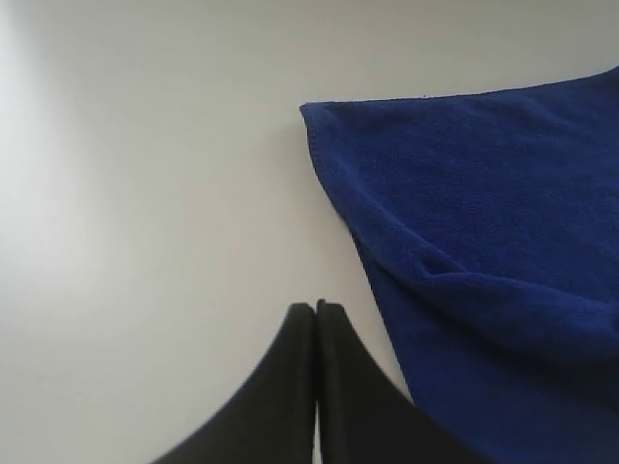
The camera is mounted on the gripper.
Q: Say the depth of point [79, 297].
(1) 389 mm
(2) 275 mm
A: 2
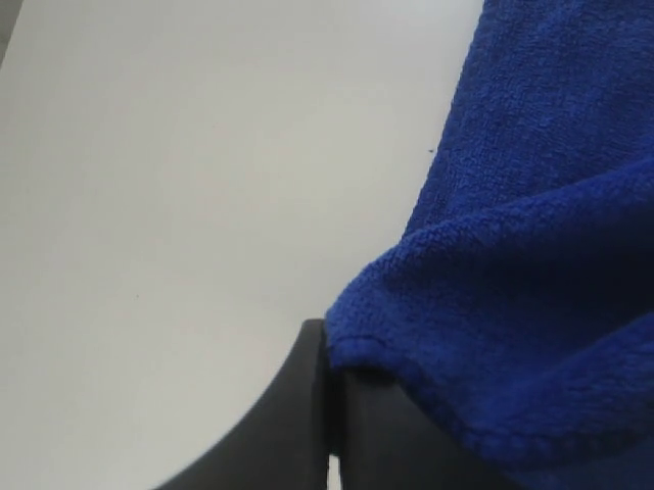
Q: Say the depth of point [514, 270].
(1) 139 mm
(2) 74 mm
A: 1
